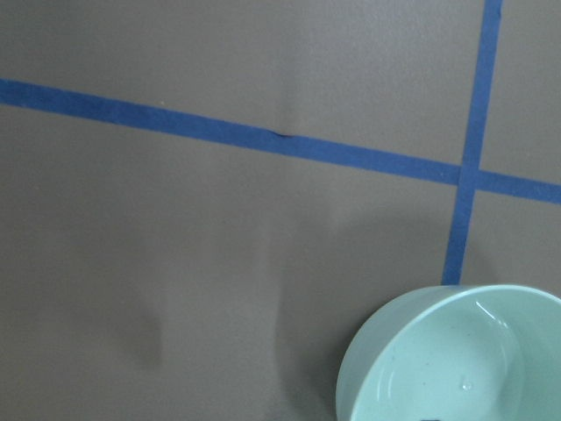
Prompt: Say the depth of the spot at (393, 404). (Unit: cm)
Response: It's 19.0 cm away.

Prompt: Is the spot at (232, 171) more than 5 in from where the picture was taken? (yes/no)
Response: Yes

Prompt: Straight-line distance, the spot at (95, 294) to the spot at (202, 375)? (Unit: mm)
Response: About 58 mm, straight-line.

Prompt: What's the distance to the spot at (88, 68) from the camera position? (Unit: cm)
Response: Approximately 16.4 cm.

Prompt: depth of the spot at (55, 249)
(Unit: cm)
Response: That's 16.5 cm.

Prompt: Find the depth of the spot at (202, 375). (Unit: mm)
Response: Depth: 179 mm.

